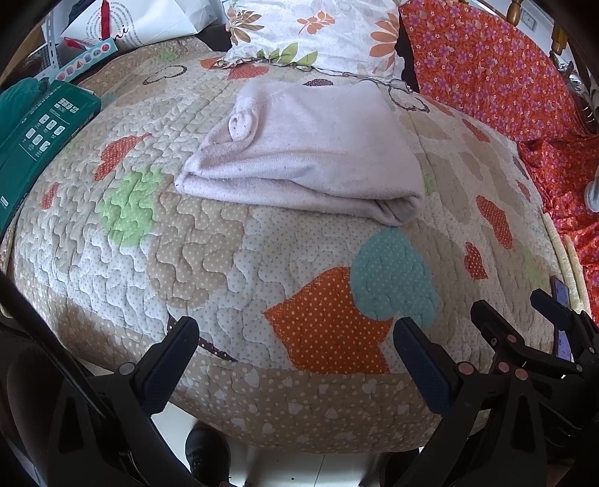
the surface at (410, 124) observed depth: 31.1 cm
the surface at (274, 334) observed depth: 15.3 cm
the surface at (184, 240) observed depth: 17.0 cm
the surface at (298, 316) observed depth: 15.9 cm
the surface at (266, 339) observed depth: 15.2 cm
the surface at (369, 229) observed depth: 19.6 cm
